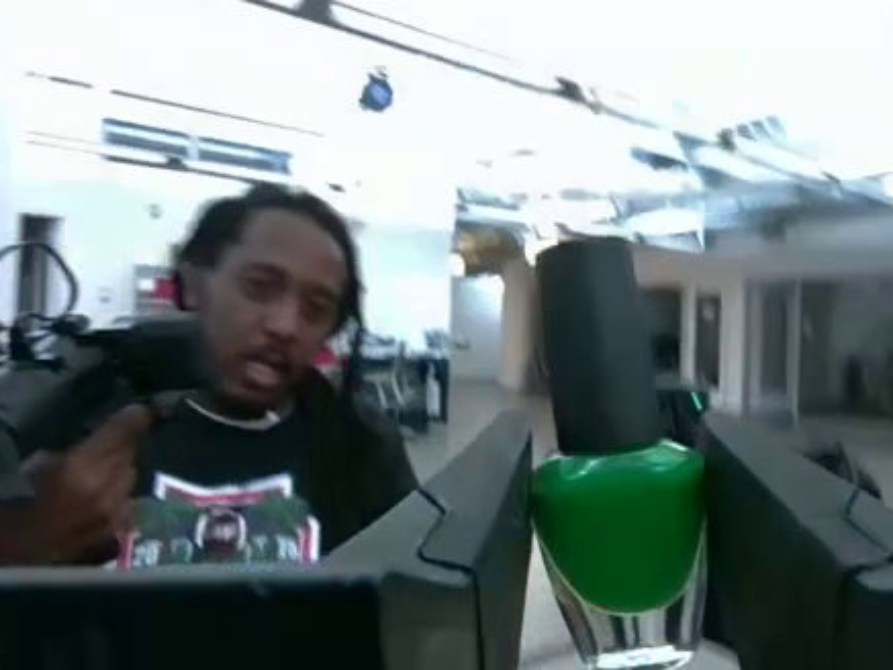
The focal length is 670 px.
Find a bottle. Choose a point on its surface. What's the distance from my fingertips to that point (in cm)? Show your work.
Where the fingertips would meet: pixel (607, 435), depth ≈ 10.9 cm
Bottle: pixel (620, 483), depth ≈ 8.9 cm
Forward = object depth - fingertip depth = 8.9 - 10.9 = -2.0 cm
Right of the fingertips ≈ 0.0 cm
Down from the fingertips ≈ 0.3 cm
Total distance = sqrt(forward^2 + right^2 + down^2) = sqrt((-2.0)^2 + 0.0^2 + 0.3^2) = 2.0 cm
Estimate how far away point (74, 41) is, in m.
3.359
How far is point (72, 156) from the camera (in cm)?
362.5
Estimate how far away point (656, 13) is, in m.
3.421
